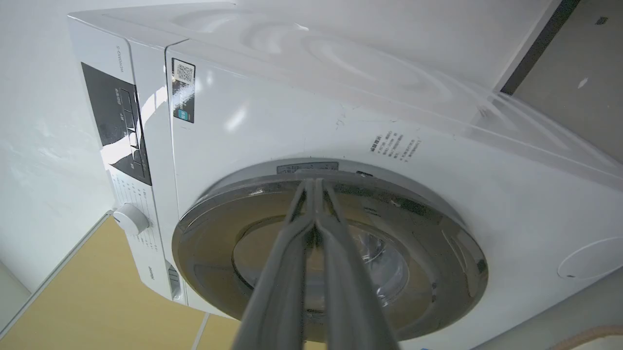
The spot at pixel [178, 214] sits 38 cm from the camera.
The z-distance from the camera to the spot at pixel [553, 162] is 28 cm.
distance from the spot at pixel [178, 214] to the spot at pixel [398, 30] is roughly 68 cm
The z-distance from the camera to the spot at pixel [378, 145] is 26 cm.
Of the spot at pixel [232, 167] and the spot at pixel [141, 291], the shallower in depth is the spot at pixel [232, 167].
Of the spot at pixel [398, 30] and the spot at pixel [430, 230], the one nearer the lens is the spot at pixel [430, 230].
